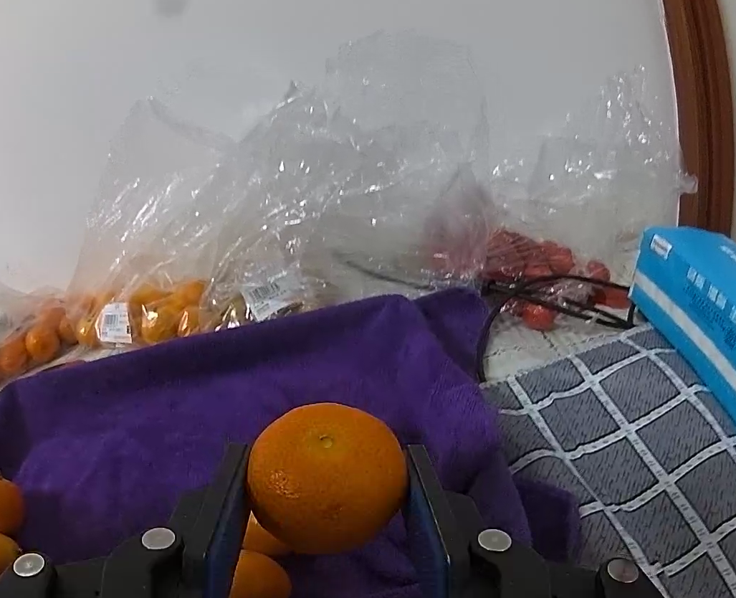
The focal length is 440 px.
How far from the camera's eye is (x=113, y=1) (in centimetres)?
32.3

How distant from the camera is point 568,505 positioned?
151 mm

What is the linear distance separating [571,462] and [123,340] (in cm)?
36.2

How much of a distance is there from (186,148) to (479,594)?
1.229 ft

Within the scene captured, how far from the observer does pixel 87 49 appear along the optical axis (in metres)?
0.341

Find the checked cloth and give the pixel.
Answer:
(677,544)

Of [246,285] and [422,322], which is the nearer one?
[422,322]

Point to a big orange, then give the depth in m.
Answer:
[327, 477], 0.094 m

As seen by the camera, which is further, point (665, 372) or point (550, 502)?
point (665, 372)

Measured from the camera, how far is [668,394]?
0.195 meters

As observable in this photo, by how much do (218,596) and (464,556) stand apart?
46 millimetres

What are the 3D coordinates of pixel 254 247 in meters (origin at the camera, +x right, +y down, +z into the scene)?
(-0.087, -0.040, 0.331)

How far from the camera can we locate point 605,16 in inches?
14.09

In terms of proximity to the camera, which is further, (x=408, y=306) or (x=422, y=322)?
(x=408, y=306)

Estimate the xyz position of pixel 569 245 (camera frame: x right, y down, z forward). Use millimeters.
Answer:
(168, -47, 340)

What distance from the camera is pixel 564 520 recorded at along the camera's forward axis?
0.479ft

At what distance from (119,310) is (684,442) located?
0.436 meters

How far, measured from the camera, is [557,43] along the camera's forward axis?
374mm

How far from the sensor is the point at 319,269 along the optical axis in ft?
1.065
